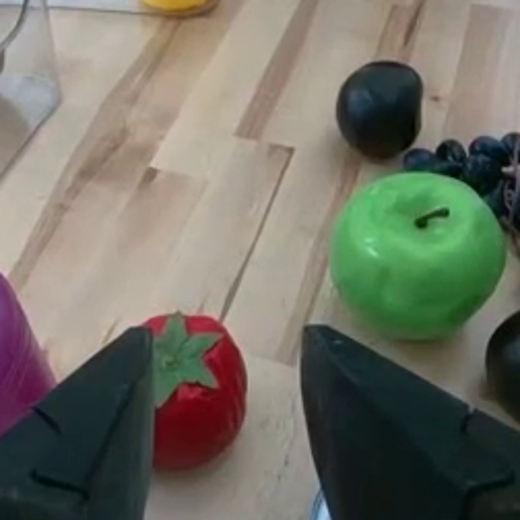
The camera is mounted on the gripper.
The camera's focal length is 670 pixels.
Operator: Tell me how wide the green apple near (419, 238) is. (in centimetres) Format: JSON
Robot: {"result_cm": 7.7}
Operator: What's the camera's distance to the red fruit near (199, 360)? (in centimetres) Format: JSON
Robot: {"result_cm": 28.1}
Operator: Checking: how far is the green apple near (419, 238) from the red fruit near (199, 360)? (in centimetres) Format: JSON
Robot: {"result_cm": 11.4}
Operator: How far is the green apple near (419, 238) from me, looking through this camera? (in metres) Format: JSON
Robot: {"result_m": 0.300}
